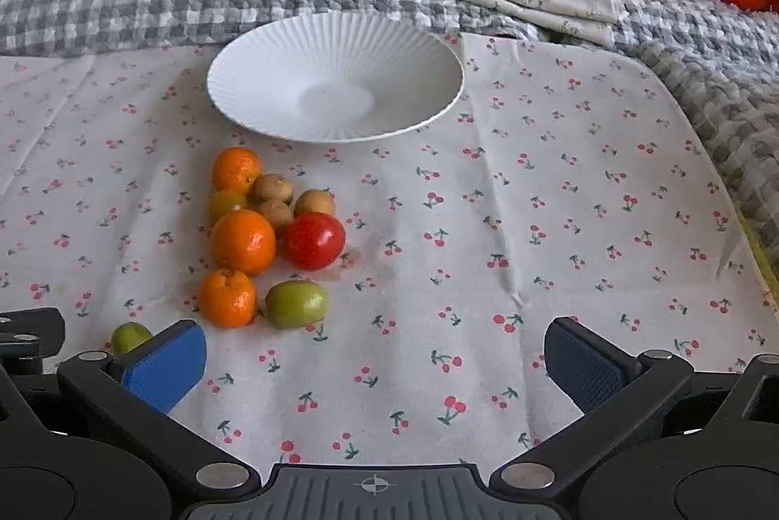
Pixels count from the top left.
[request] Tapping the cherry-print cloth seen at (567, 189) on its right edge sends it which way, away from the centre or toward the centre of the image?
[reply] toward the centre
[request] If the camera pans steadily, which direction, left or right, keeps the cherry-print cloth seen at (567, 189) in view the longest?
[reply] right
